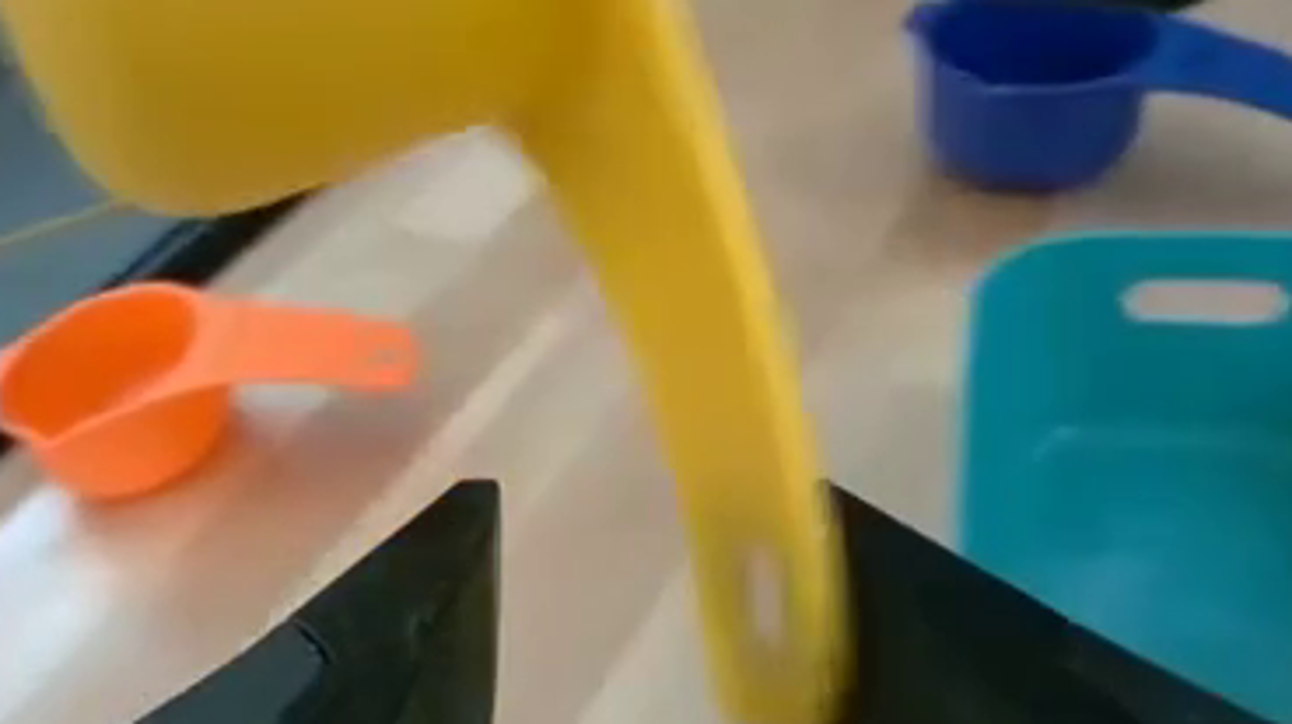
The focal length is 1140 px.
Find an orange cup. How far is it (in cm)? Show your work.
Location: (113, 348)
Endpoints: (16, 436), (327, 309)
Span in the image = √((327 − 16)² + (436 − 309)²) = 336 px
Real span ≈ 10.6 cm
Depth = focal length × real span ÷ span in the image = 1140 × 10.6 ÷ 336 = 36.0 cm
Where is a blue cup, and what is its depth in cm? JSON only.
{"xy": [1038, 68], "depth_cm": 39.3}
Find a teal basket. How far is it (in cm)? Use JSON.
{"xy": [1241, 491], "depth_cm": 27.2}
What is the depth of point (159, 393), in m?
0.34
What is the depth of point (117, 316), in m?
0.39
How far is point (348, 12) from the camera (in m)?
0.09
